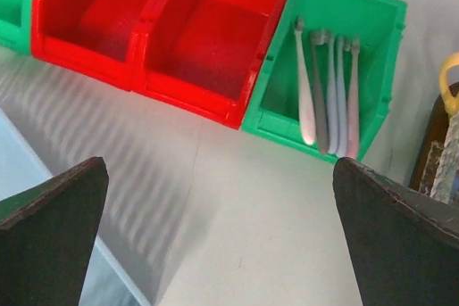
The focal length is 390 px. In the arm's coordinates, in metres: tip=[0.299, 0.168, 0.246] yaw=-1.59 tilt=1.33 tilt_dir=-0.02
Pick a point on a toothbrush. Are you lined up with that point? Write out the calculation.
Toothbrush: at (304, 91)
Going straight down, the gripper lands at: (223, 246)
Offset right in the picture ≈ 0.083 m
Offset up in the picture ≈ 0.146 m
Picture right, in the arm's axes = (cos(yaw), sin(yaw)) = (cos(-1.59), sin(-1.59)) = (-0.019, -1.000)
Picture up, in the arm's axes = (-sin(yaw), cos(yaw)) = (1.000, -0.019)
Move = offset right * picture right + offset up * picture up = 0.083 * (-0.019, -1.000) + 0.146 * (1.000, -0.019) = (0.144, -0.086) m
New position = tip + move = (0.299, 0.168) + (0.144, -0.086) = (0.443, 0.082) m
Distance to move = sqrt(0.144^2 + (-0.086)^2) = 0.168 m
Lined up (within 0.02 m)? 0.168 >= 0.02, so no
